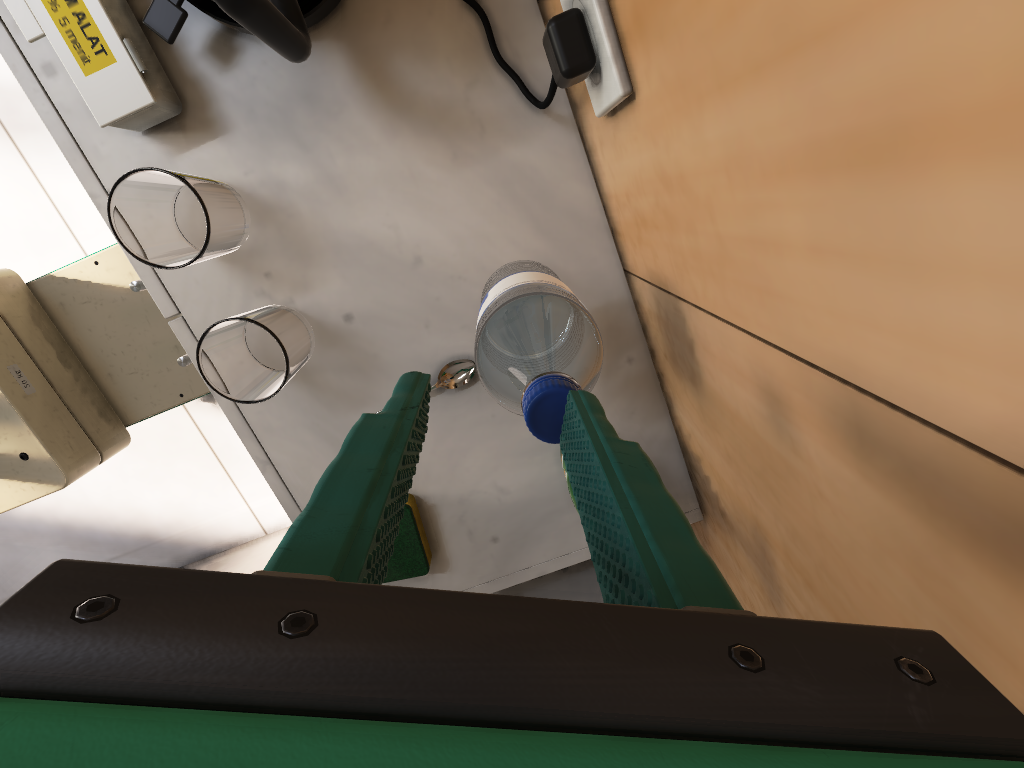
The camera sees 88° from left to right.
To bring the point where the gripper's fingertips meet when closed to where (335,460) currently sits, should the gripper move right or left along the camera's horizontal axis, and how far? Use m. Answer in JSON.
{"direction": "left", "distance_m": 0.037}

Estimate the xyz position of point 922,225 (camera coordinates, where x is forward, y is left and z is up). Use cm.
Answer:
(13.8, -10.7, 4.1)

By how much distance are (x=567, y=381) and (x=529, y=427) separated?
0.096 ft

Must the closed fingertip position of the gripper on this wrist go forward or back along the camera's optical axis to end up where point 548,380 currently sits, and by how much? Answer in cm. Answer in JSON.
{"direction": "forward", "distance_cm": 5.2}

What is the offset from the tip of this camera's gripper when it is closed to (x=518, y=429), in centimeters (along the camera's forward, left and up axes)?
(39.3, -1.3, -4.1)

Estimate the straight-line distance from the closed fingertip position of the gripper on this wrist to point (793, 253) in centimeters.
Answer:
13.1

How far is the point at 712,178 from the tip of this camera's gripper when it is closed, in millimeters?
156

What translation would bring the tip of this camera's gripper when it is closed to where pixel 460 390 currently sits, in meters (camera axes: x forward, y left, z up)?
(0.376, 0.051, 0.003)

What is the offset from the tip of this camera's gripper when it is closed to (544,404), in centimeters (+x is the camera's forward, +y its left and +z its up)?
(4.6, -2.1, 0.0)

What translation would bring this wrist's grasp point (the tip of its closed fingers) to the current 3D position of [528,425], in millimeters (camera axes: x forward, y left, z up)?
(49, -14, -10)

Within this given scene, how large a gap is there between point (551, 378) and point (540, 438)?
3.0 centimetres

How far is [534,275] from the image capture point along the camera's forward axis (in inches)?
16.21

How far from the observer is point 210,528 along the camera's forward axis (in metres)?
1.565

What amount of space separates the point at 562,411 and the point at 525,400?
0.020m

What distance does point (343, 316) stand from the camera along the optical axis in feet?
1.818

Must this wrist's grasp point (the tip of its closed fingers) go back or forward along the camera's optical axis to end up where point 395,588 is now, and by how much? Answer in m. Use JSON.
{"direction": "back", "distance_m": 0.133}

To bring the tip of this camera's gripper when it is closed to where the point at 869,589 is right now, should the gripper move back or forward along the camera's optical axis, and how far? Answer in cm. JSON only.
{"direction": "forward", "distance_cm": 4.8}

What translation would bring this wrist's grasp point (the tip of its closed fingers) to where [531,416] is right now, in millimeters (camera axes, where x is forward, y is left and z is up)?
(47, -15, -5)

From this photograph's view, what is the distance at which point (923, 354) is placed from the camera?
156mm

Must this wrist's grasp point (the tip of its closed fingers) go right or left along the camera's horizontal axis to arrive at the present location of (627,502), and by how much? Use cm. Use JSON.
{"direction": "right", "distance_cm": 3.4}
